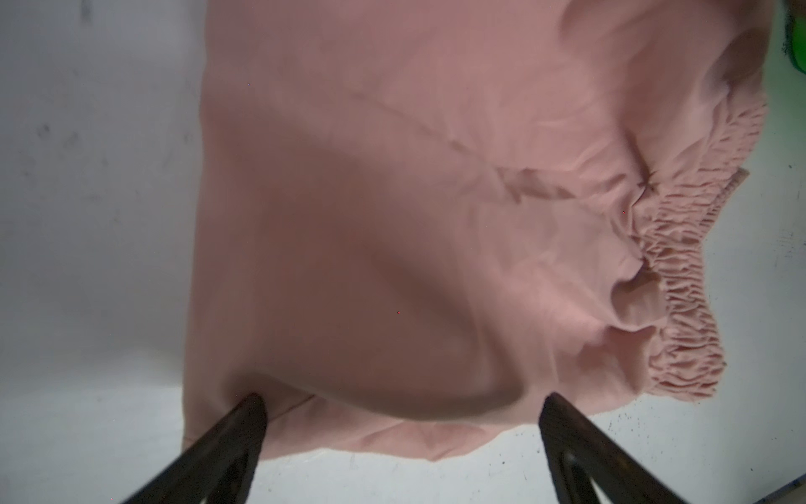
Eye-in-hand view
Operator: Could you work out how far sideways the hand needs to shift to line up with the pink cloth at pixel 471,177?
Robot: right 0.036 m
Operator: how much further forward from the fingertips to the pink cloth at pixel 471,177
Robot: about 0.076 m
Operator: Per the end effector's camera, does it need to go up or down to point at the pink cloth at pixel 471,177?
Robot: up
